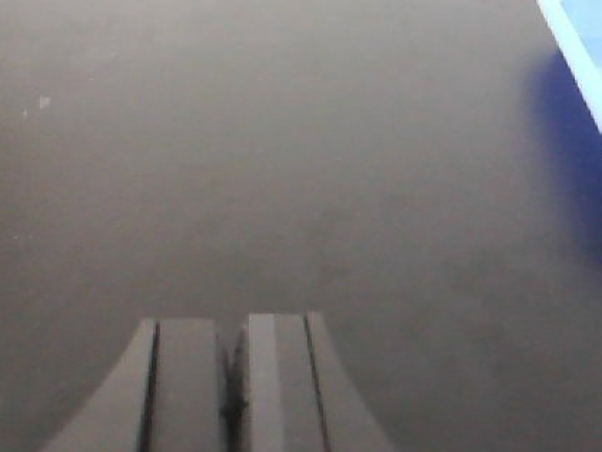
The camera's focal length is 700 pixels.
Operator: Say the depth of the surface at (19, 142).
Robot: Maybe 15.3 inches.
Operator: Which of the surface at (556, 46) and the surface at (53, 286) is at the front, depth-wise?
Robot: The surface at (53, 286) is nearer.
Operator: Kindly provide the distance between the surface at (592, 432) and the surface at (556, 46).
Robot: Around 12.5 inches.
Operator: So which is further, the surface at (481, 338) or the surface at (396, 139)?
Robot: It's the surface at (396, 139).
Operator: Range to the surface at (592, 432)?
Robot: The camera is 10.4 inches from the surface at (592, 432).
Operator: Given 30 inches, is the surface at (149, 268) nearer the camera than that?
Robot: Yes.
Operator: How far do you reckon the surface at (149, 268) is from the surface at (396, 139)?
Robot: Around 6.6 inches, point to point.
Operator: need distance the surface at (53, 286) to the surface at (481, 338)
Robot: About 7.1 inches, straight-line.
